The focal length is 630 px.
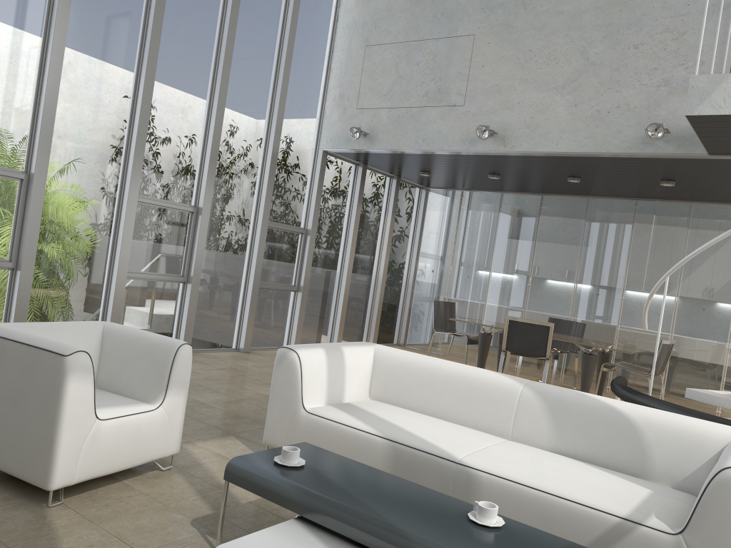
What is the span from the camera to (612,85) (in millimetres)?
6247

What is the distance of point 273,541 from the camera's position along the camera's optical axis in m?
2.16

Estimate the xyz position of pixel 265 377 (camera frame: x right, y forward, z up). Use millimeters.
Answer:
(-1000, 6315, -1036)

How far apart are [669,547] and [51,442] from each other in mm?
2618

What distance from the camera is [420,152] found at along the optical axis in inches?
296

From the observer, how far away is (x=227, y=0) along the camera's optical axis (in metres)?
6.90

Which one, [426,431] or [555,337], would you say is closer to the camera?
[426,431]

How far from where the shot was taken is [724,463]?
2.51 m

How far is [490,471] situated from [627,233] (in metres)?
6.57

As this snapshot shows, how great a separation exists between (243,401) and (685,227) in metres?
6.27

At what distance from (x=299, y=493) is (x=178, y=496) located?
3.36 feet

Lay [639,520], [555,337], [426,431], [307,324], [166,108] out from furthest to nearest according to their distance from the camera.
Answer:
[307,324], [555,337], [166,108], [426,431], [639,520]

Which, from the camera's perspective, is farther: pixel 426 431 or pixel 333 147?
pixel 333 147

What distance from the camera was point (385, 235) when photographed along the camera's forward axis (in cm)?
988

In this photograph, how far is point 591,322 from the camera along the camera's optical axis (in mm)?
8887

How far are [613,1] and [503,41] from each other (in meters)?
1.17

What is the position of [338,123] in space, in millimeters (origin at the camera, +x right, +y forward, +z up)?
(-358, 8245, 1966)

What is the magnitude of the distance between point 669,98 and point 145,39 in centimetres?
505

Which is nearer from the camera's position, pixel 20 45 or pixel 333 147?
pixel 20 45

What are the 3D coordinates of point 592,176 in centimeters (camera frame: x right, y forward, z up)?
(270, 754, 116)

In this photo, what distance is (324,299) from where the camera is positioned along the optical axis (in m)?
8.96

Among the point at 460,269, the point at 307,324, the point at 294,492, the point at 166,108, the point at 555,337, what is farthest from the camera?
the point at 460,269

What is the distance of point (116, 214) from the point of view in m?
6.18
